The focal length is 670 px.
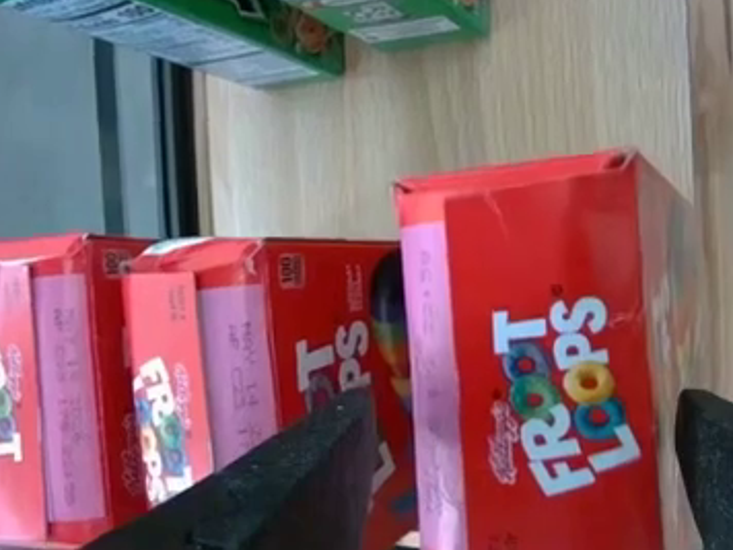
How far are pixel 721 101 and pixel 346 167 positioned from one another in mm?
198

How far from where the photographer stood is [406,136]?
24.8 cm

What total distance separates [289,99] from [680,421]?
0.215 m

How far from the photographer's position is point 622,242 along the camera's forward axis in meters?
0.093

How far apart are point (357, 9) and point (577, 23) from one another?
7.2 cm

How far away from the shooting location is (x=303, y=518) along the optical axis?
0.242 ft

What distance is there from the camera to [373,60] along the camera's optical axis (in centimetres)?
25.4

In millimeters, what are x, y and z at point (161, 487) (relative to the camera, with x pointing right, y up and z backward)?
(-40, -42, -139)

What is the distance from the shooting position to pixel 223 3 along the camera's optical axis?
209 millimetres

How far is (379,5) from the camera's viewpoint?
7.92 inches

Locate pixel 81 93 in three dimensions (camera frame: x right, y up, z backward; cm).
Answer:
(-70.8, 45.6, -182.1)

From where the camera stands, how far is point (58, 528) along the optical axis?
156 millimetres

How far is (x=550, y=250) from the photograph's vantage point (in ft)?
0.319

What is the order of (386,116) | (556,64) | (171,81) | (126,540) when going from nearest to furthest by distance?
(126,540) < (556,64) < (386,116) < (171,81)

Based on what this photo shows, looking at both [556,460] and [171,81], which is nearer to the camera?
[556,460]

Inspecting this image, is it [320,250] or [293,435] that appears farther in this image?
[320,250]

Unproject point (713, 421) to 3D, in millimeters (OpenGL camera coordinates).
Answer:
(48, -20, -85)

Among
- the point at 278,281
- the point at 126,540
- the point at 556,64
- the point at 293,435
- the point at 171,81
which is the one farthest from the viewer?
the point at 171,81

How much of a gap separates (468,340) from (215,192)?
0.214 m

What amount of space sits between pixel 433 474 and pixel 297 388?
0.038 meters

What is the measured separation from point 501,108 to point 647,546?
16.7 cm

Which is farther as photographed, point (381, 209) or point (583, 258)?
point (381, 209)

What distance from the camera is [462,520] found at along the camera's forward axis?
106mm
